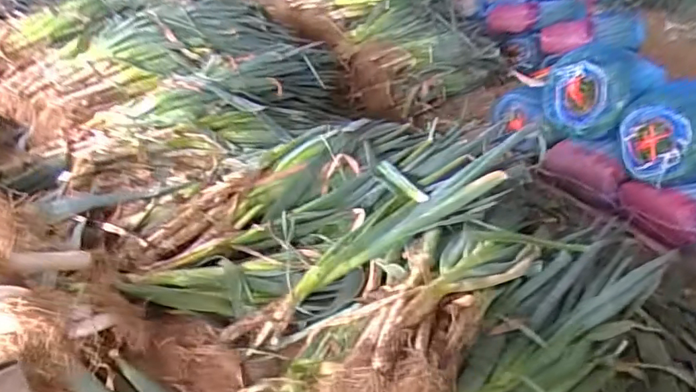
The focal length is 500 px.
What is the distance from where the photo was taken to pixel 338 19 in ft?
7.498

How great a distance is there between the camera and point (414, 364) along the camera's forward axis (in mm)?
676

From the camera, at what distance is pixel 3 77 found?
179.3 centimetres

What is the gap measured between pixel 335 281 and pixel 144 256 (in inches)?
16.74

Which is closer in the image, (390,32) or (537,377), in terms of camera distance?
(537,377)

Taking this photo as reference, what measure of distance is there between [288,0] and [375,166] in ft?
4.737

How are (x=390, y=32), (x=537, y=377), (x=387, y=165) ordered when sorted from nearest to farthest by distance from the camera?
(x=537, y=377) < (x=387, y=165) < (x=390, y=32)

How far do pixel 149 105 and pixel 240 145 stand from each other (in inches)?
13.48

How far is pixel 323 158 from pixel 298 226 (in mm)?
207

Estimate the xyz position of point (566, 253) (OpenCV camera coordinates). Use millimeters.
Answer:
(453, 120, 1036)

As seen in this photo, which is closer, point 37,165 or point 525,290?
point 525,290

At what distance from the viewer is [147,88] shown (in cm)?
164.8

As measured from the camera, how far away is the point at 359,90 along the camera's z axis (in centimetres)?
208.6

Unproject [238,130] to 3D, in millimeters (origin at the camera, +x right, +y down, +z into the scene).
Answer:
(-326, -195, 1480)

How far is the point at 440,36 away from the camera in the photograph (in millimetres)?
2333

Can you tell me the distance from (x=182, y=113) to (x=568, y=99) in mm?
1219

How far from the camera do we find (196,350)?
3.202 ft

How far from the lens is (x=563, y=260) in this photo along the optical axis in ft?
3.337

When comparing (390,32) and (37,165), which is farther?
(390,32)

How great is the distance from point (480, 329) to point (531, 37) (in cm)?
203.2

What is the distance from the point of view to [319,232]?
3.703ft

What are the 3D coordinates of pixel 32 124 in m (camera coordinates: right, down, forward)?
(-1.070, -0.242, 1.670)

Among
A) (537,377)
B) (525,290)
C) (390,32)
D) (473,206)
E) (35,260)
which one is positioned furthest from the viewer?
(390,32)
